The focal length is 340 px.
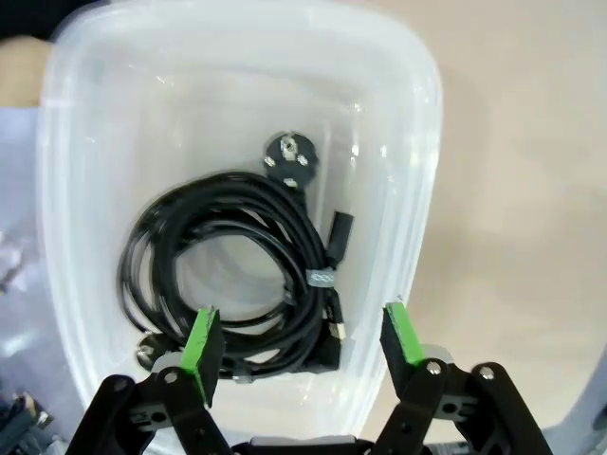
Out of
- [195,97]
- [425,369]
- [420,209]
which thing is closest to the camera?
[425,369]

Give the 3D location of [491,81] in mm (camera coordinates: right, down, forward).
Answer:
(155, -125, 233)

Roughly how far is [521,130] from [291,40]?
0.211 meters

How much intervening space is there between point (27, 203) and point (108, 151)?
191mm

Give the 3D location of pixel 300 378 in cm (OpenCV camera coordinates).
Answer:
(-0.2, 14.6, 32.6)

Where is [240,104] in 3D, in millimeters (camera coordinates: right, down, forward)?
(-47, -98, 244)

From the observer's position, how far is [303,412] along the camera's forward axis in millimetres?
344

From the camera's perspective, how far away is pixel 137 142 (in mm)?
237

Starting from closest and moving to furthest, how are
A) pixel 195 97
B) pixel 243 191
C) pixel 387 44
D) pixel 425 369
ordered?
1. pixel 425 369
2. pixel 387 44
3. pixel 243 191
4. pixel 195 97

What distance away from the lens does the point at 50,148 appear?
0.514 feet

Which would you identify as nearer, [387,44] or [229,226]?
[387,44]

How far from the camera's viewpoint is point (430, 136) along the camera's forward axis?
0.483 ft

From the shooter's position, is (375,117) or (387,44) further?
(375,117)

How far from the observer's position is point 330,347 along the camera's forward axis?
0.250m

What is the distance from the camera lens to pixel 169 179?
0.260 metres

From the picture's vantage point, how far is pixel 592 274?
10.96 inches

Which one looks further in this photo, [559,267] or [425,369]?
[559,267]

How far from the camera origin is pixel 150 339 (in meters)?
0.261

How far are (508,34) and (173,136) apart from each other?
293mm

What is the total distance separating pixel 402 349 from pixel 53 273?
20.8 cm

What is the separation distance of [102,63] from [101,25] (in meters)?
0.033

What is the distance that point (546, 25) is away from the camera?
209mm
